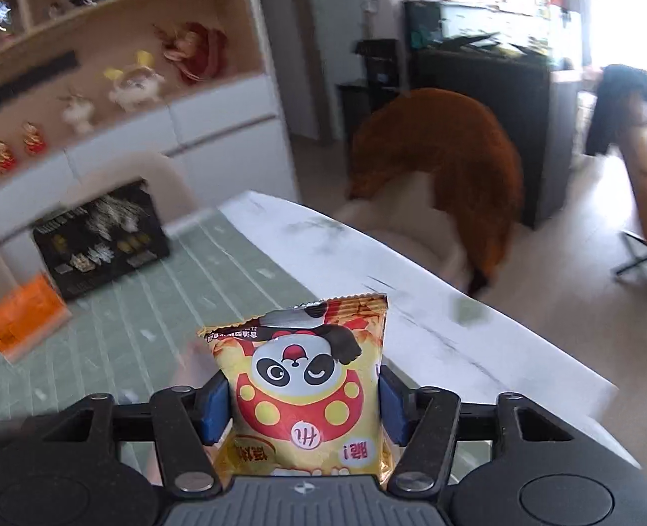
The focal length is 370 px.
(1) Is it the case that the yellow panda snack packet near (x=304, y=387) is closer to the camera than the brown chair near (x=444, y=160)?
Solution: Yep.
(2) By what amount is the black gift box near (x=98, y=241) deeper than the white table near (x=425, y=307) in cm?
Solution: 12.5
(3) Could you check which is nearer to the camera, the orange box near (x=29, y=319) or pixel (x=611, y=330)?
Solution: orange box near (x=29, y=319)
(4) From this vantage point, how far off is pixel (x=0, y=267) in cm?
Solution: 94.1
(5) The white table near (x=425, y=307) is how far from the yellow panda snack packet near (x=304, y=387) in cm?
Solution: 36.7
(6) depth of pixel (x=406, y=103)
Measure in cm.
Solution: 101.6
